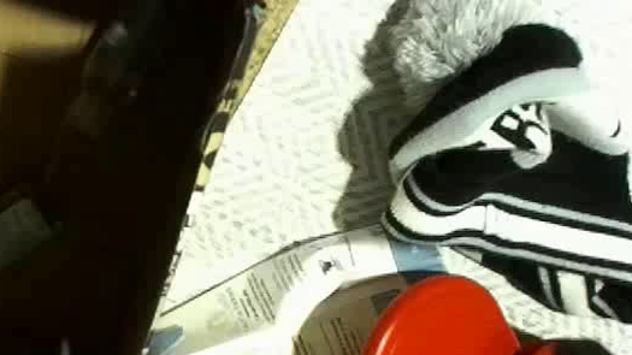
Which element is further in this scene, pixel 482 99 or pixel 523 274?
pixel 523 274

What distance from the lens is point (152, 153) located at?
540mm

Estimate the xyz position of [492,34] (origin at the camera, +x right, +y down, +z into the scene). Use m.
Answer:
(0.092, -0.075, 0.516)

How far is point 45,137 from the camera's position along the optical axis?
0.535 meters

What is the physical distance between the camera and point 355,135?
576 millimetres

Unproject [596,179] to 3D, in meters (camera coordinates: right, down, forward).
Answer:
(0.162, 0.004, 0.569)

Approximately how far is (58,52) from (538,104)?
273mm

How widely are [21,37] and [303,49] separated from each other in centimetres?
17.1

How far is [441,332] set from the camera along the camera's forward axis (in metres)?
0.510

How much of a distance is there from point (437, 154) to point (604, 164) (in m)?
0.114

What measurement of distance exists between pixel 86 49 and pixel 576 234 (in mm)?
313

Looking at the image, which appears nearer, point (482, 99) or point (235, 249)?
point (482, 99)

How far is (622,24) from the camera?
589 millimetres

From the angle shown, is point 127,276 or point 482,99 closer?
point 482,99

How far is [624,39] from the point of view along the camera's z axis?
591mm

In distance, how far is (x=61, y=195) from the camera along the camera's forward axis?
542mm

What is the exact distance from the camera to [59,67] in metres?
0.525

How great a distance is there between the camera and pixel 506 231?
0.559m

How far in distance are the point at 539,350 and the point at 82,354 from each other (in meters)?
0.284

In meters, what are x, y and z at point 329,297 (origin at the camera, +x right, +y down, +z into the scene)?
(0.007, 0.074, 0.549)

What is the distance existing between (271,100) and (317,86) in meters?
0.029
